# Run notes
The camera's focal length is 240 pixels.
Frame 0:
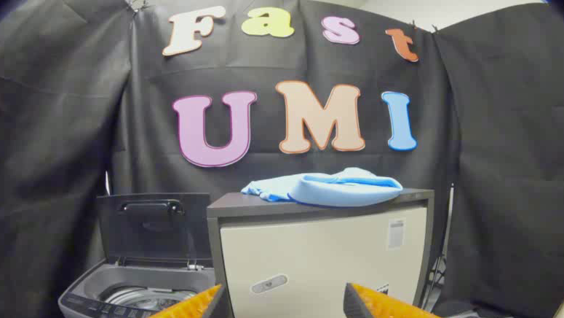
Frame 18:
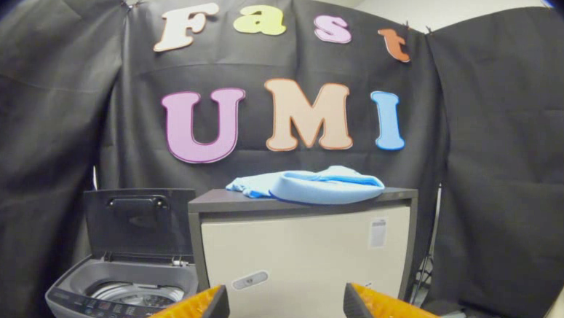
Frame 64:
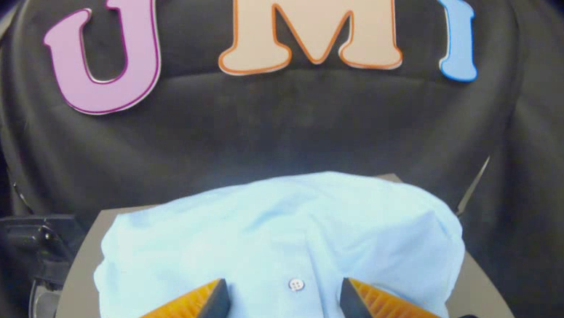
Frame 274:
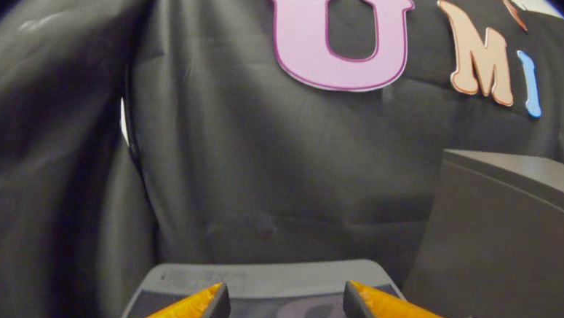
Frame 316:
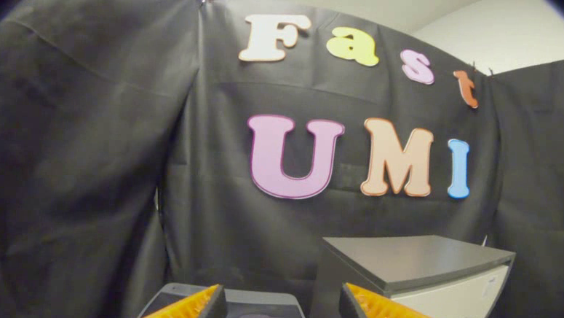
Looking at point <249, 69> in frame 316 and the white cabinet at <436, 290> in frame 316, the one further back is point <249, 69> in frame 316.
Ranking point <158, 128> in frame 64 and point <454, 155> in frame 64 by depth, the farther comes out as point <454, 155> in frame 64.
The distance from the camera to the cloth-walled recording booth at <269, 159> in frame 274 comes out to 0.46 metres.
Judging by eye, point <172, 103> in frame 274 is 0.39 metres from the camera.
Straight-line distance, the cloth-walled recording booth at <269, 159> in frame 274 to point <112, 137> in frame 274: 0.30 metres.
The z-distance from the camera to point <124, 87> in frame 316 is 0.45 metres.
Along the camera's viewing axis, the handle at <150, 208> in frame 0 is 0.54 metres out.
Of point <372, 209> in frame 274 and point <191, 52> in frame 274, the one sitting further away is point <372, 209> in frame 274.
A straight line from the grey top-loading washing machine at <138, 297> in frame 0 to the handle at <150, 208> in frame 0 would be 0.30 metres long.
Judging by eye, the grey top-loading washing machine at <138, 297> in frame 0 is 0.47 metres from the camera.
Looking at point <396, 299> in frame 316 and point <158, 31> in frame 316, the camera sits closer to point <396, 299> in frame 316.
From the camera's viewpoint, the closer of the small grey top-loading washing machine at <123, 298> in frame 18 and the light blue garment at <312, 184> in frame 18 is the light blue garment.
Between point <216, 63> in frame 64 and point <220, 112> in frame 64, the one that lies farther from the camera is point <220, 112> in frame 64.
